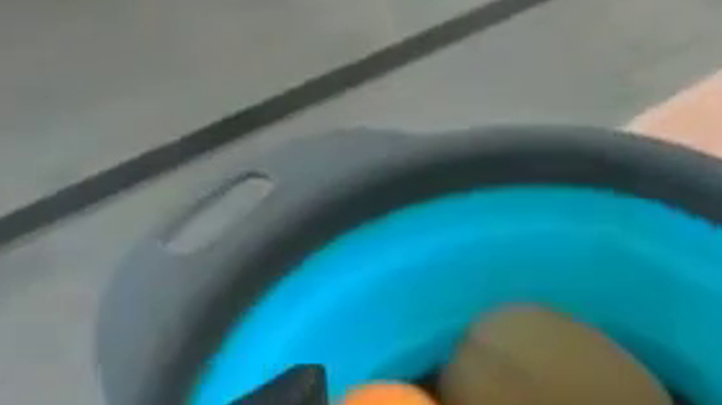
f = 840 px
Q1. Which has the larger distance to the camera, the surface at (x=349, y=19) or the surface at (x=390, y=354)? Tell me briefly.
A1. The surface at (x=349, y=19) is further.

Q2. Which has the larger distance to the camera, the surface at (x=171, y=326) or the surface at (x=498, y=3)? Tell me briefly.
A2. The surface at (x=498, y=3) is further.

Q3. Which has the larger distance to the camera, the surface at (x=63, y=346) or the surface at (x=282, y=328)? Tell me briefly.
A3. The surface at (x=63, y=346) is further.

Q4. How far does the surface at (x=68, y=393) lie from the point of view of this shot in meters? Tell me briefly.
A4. 1.41 metres from the camera.

